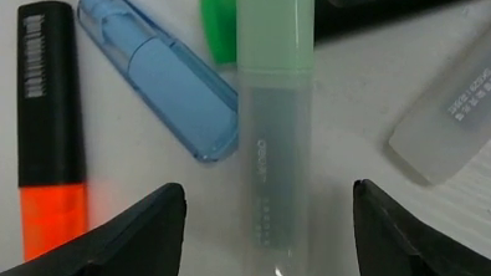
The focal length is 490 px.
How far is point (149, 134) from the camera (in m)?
0.19
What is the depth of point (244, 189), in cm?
16.5
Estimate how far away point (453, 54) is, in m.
0.16
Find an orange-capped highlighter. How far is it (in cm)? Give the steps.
Pixel: (52, 188)
Edges: (18, 131), (82, 127)
Size in pixels = √((82 − 18)² + (131 − 127)²) = 64 px
True size ≈ 2.4 cm
Distance from the camera = focal length × true size ÷ size in pixels = 490 × 2.4 ÷ 64 = 18.4 cm
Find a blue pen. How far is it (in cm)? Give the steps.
Pixel: (188, 95)
Edges: (137, 90), (185, 47)
Size in pixels = √((185 − 137)² + (90 − 47)²) = 64 px
True size ≈ 2.4 cm
Distance from the camera = focal length × true size ÷ size in pixels = 490 × 2.4 ÷ 64 = 18.4 cm
